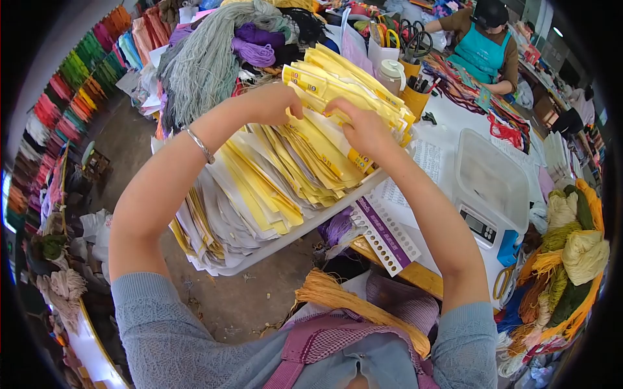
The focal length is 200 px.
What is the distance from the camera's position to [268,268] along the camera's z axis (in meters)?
1.028

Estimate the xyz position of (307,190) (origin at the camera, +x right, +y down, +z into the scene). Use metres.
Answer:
(-0.002, -0.009, 0.342)

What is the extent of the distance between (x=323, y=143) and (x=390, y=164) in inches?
6.58

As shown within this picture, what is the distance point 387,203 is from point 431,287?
0.225 m

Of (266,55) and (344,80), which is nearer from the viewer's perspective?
(344,80)

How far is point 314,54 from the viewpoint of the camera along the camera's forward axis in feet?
1.120

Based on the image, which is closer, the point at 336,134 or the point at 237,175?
the point at 237,175

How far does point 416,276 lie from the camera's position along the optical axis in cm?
37.0

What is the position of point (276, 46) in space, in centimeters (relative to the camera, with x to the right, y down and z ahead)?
(-8.2, -38.9, 41.0)

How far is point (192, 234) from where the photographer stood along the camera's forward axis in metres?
0.257

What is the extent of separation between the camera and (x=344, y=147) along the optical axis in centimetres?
39.1

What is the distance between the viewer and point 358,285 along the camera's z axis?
55.9 centimetres

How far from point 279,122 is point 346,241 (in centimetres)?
27.0

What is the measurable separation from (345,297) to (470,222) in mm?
383

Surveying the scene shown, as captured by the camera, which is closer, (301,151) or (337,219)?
(301,151)

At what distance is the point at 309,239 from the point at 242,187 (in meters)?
0.749

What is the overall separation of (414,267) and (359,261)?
237 millimetres

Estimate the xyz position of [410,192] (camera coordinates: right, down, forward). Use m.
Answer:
(0.152, -0.006, 0.272)

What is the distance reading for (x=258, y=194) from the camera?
12.98 inches

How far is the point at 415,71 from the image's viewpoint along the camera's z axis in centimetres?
47.0

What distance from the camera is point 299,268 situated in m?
1.007
